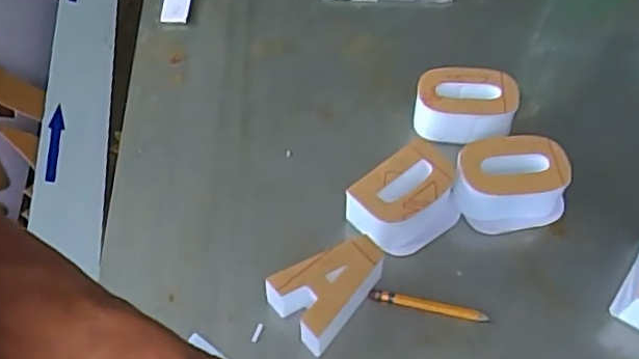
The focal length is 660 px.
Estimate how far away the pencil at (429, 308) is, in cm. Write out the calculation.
Edges: (369, 293), (488, 318)
Real size parallel to the image plane ≈ 9.4 cm
Size in pixels = sqrt((488 - 369)^2 + (318 - 293)^2) = 122 px
Distance = focal length * real size / size in pixels = 660 * 9.4 / 122 = 50.9 cm
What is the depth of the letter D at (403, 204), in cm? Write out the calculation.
Edges: (358, 231), (451, 164)
Real size parallel to the image plane ≈ 9.4 cm
Size in pixels = sqrt((451 - 358)^2 + (231 - 164)^2) = 115 px
Distance = focal length * real size / size in pixels = 660 * 9.4 / 115 = 53.9 cm
